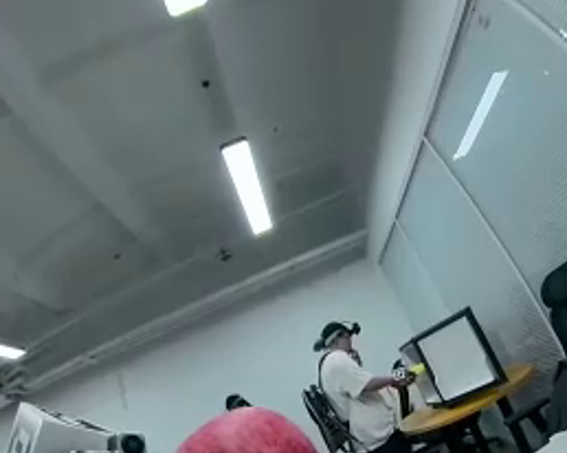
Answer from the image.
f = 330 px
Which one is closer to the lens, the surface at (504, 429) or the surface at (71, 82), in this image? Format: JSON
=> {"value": "surface at (504, 429)"}
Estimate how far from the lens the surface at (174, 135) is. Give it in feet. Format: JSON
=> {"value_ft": 11.0}
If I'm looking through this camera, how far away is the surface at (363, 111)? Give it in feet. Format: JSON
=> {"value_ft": 10.2}
